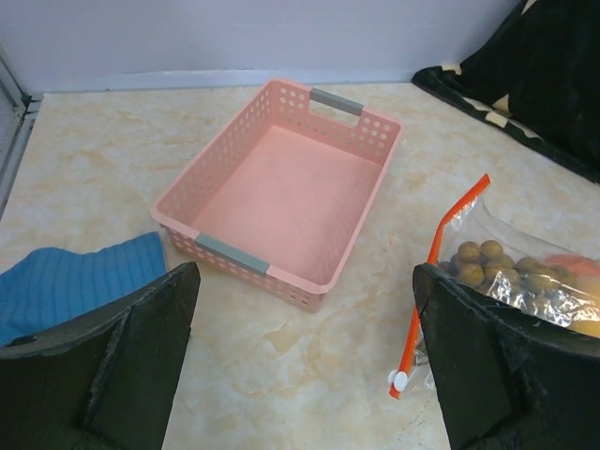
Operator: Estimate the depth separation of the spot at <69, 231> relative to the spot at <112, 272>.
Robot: ~0.083m
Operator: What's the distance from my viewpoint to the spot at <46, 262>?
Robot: ~0.390m
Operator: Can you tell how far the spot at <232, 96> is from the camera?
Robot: ~0.638m
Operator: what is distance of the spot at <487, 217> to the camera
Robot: ~0.405m
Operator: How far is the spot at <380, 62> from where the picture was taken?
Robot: ~0.710m
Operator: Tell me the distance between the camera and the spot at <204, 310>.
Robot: ~0.408m
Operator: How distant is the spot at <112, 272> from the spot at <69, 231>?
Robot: ~0.134m
